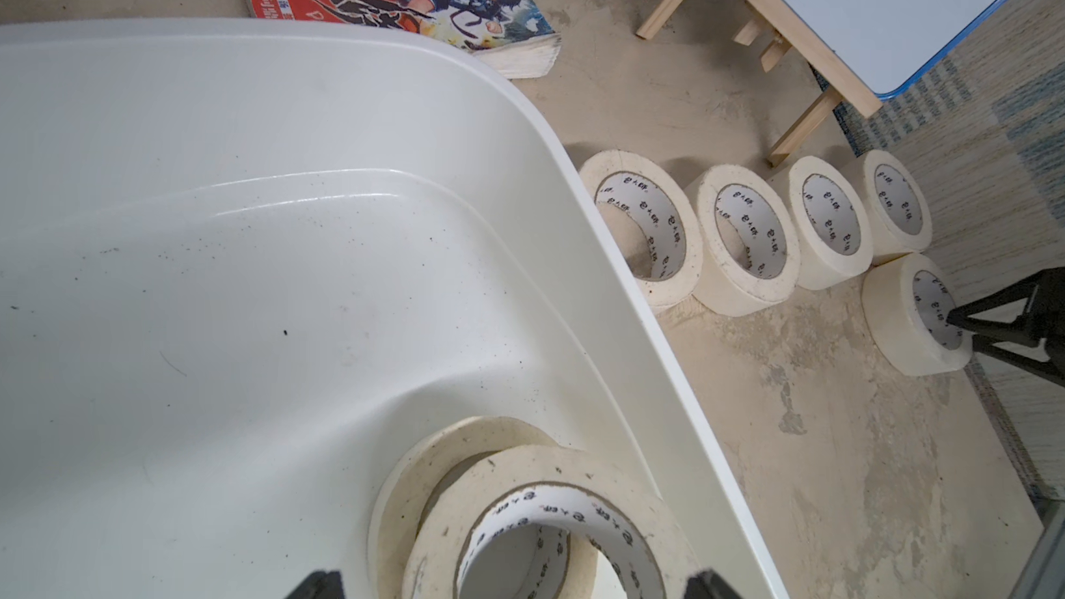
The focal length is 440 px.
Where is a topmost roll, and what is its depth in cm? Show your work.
Location: (900, 222)
Edge pixels: (871, 150), (906, 253)
Apparent size = √((906 - 871)² + (253 - 150)²) = 109 px
Real size ≈ 11.4 cm
Distance = focal length · real size / apparent size = 440 · 11.4 / 109 = 46.0 cm
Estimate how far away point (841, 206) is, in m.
0.43
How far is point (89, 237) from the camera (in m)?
0.20
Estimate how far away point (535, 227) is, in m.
0.25
